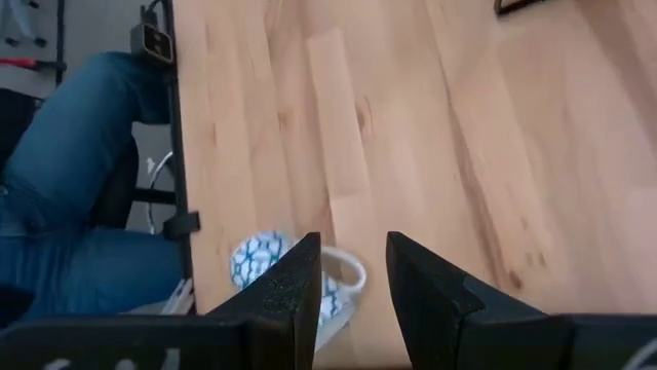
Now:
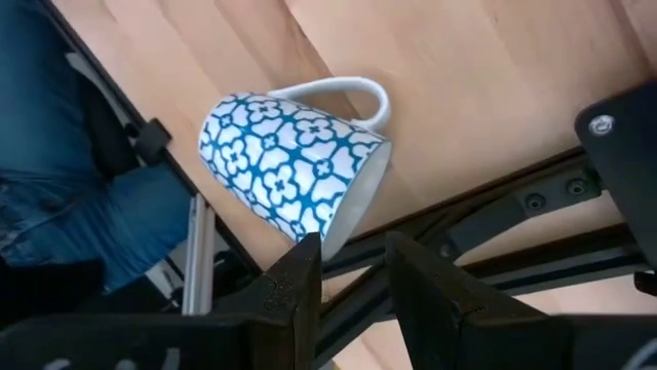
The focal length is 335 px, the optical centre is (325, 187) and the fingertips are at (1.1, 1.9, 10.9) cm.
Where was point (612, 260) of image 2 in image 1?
out of view
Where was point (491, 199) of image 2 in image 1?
out of view
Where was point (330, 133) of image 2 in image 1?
[325, 283]
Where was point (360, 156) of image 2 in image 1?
[337, 307]
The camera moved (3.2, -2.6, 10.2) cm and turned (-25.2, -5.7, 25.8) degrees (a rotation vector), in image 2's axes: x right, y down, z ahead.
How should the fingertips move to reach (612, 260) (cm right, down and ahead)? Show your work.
Same point in image 1: out of view, so can't triangulate
Depth by eye: about 19.0 cm
Right of the camera: about 16.5 cm
Down from the camera: about 4.2 cm
Offset = (right, down, depth) - fingertips = (16.5, 4.2, 19.0) - (1.1, 1.9, 10.9) = (15.4, 2.3, 8.1) cm
If I closed now, would that point be between the fingertips? no
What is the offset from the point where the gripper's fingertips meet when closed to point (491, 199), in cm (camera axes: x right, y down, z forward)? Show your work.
Same point in image 1: out of view, so can't triangulate
Depth by eye: about 19.8 cm
Right of the camera = (x - centre x) * depth / focal length = (491 - 325) * 19.8 / 335 = 9.8 cm
Down from the camera = (y - centre y) * depth / focal length = (199 - 187) * 19.8 / 335 = 0.7 cm
Offset = (right, down, depth) - fingertips = (9.8, 0.7, 19.8) - (1.1, 1.9, 10.9) = (8.7, -1.2, 8.9) cm
If I closed now, would that point be between the fingertips? no
